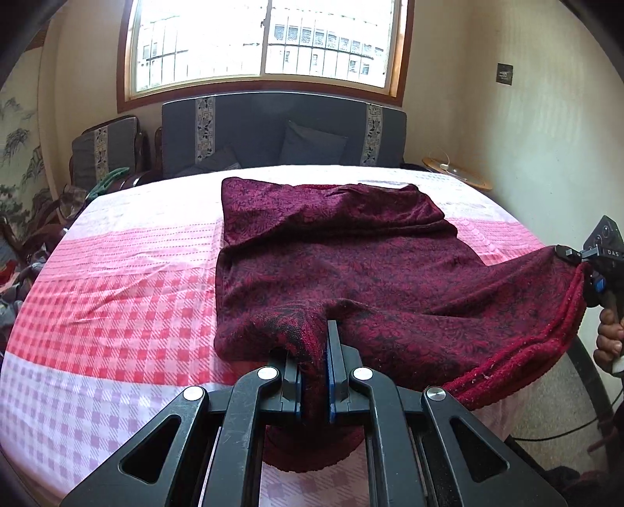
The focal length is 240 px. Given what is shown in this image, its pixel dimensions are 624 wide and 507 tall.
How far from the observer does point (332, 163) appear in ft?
4.275

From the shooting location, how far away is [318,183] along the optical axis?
56.5cm

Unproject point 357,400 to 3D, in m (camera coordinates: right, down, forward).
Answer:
(0.015, 0.046, 0.070)

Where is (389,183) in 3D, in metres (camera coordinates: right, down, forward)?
(0.215, -0.227, 0.629)

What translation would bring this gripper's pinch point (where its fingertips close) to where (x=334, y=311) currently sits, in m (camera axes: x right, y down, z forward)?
(0.013, -0.006, 0.012)

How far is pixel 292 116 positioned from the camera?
1.185 meters

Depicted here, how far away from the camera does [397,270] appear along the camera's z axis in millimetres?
300

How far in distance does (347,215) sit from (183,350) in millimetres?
280

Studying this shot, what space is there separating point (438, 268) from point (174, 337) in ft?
1.124

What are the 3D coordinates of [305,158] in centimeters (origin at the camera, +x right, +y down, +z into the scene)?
(-3.9, -57.7, 123.6)

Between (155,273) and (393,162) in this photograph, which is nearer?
(155,273)

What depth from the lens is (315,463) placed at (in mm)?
89

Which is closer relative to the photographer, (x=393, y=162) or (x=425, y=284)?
(x=425, y=284)

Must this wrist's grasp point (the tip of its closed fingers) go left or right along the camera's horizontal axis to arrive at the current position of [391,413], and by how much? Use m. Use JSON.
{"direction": "right", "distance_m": 0.024}

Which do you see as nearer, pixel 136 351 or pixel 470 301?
pixel 136 351

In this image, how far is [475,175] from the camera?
141.0cm

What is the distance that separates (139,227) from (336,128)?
1.257 meters

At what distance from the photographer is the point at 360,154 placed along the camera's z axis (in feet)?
4.546

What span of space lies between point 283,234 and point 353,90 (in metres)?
1.531

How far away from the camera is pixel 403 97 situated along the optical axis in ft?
4.498

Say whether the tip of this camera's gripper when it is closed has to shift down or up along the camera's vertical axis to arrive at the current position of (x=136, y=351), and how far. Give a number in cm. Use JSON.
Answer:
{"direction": "down", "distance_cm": 5.6}

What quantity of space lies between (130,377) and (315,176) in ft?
1.921

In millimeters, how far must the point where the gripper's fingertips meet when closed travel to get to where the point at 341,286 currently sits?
136

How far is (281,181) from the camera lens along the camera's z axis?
1.817ft

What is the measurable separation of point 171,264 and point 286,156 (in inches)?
44.29

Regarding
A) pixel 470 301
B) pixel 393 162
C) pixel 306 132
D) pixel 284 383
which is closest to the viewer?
pixel 284 383

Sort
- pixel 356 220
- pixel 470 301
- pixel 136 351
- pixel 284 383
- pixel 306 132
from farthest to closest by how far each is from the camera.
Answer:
pixel 306 132, pixel 356 220, pixel 470 301, pixel 136 351, pixel 284 383
